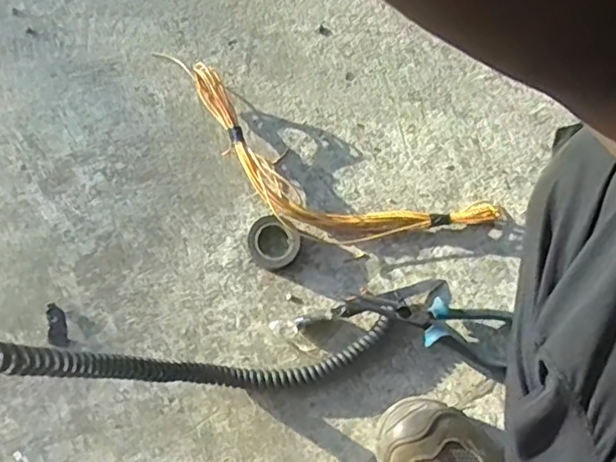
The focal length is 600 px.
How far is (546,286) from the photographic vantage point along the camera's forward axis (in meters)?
0.261

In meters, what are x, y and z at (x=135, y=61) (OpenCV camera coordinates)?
(-0.200, -0.197, 0.692)

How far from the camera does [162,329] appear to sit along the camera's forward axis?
1.991 feet

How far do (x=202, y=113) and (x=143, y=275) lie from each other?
194 millimetres

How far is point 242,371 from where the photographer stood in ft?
1.941

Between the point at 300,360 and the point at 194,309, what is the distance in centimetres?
12.1

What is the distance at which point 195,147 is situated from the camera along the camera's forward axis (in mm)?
662

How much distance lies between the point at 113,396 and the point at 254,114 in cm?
33.5

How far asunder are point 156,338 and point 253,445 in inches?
5.64

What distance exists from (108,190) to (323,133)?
0.243 m

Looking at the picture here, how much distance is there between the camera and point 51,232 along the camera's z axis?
0.633 metres

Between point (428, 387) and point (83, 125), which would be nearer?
point (428, 387)

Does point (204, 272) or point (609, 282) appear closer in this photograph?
point (609, 282)

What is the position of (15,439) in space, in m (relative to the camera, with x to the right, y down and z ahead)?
(-0.284, 0.203, 0.580)

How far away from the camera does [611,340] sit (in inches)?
8.75

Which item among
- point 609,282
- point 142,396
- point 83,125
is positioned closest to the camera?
point 609,282

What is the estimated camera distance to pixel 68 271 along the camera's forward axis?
622 millimetres

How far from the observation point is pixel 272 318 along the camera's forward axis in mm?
611

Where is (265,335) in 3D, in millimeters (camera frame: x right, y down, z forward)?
(-43, 107, 607)

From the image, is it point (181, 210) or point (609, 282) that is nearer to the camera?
point (609, 282)

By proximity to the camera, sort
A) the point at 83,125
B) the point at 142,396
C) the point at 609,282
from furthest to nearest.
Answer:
the point at 83,125 > the point at 142,396 > the point at 609,282

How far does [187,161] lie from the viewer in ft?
2.161

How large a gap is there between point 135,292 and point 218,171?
15.7 centimetres
